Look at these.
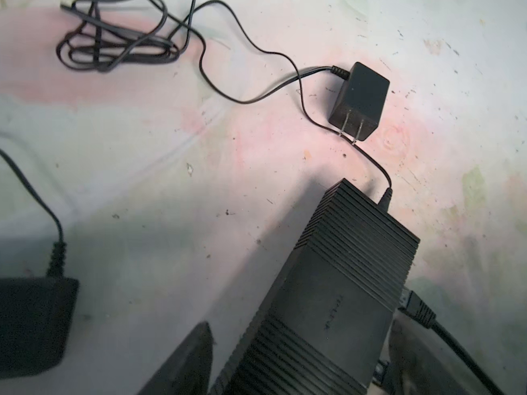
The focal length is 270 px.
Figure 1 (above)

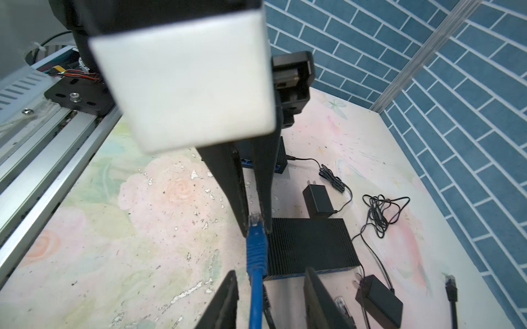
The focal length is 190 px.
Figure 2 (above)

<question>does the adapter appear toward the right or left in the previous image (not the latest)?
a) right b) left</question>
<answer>a</answer>
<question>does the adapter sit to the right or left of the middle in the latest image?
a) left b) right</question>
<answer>b</answer>
